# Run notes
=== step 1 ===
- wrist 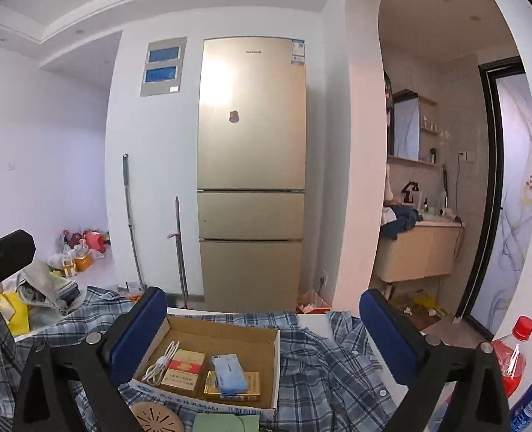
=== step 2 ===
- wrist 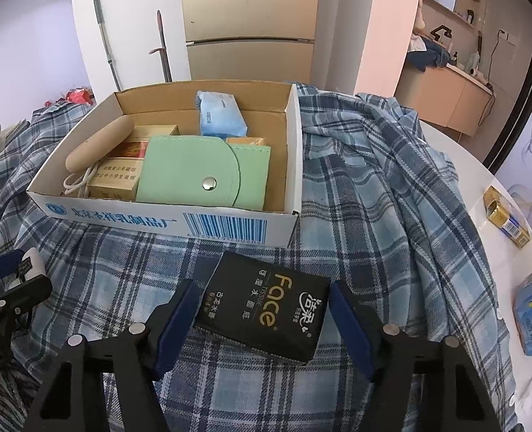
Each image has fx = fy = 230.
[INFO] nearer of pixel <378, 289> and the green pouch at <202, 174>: pixel <378, 289>
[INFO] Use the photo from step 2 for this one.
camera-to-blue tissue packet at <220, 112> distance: 19.3 cm
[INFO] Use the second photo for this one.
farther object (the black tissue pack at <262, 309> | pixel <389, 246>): pixel <389, 246>
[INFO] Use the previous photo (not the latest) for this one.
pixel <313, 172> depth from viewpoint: 160.6 cm
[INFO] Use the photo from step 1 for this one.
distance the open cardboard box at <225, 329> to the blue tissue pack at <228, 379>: 14.6 cm
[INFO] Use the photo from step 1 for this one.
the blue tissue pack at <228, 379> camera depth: 26.7 cm
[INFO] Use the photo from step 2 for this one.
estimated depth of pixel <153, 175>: 15.3 cm
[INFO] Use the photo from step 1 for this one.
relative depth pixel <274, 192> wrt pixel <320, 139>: -46.7 cm
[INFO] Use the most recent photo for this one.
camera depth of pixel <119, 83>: 118.3 cm
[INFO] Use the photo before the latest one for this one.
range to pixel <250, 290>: 118.8 cm
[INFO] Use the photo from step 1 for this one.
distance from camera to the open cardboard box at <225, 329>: 41.0 cm
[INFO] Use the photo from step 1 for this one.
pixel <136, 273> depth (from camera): 168.1 cm
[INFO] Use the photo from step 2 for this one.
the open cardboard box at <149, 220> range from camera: 13.4 cm
